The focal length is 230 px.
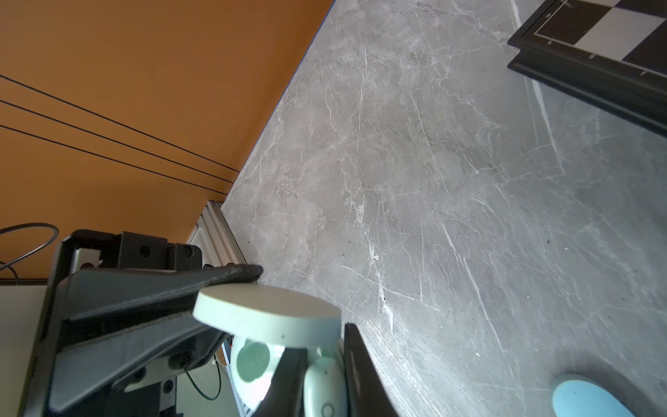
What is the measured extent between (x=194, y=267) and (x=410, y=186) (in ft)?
0.85

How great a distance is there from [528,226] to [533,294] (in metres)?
0.06

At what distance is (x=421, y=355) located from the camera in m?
0.26

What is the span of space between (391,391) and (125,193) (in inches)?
24.37

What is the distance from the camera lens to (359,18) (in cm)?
44.3

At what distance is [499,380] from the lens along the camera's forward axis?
216 mm

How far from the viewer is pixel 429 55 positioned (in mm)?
336

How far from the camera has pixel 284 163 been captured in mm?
481

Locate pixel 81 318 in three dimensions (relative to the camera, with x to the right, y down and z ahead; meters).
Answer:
(-0.103, 0.046, 0.098)

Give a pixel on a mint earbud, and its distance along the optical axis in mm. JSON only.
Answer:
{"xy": [325, 386], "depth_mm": 68}

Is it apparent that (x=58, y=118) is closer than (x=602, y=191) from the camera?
No

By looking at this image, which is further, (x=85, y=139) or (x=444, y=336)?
(x=85, y=139)

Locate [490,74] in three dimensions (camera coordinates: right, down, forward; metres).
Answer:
(0.198, -0.144, 0.281)

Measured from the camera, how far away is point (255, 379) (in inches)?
4.03

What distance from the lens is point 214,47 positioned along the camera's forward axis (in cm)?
47.2

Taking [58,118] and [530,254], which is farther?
[58,118]

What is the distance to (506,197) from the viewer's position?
244 mm

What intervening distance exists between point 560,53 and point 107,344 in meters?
0.37
